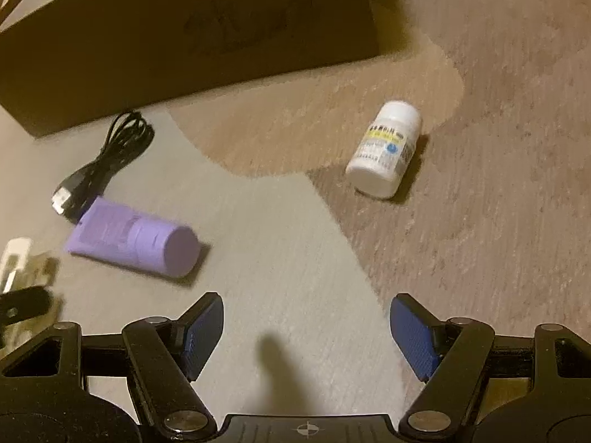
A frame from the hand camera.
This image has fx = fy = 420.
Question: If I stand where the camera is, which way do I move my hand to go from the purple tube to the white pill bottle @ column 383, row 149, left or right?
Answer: Right.

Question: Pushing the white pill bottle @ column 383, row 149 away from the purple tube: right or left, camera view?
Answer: Right.

